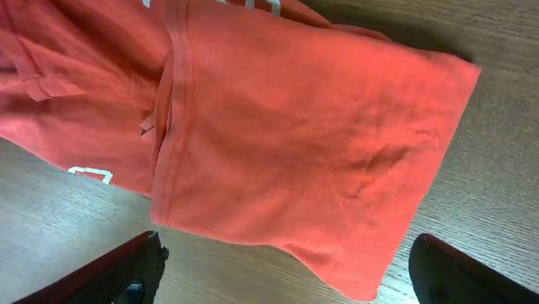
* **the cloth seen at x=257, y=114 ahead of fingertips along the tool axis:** 5.2 inches.
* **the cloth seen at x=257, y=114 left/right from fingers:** Left 0.9 inches.
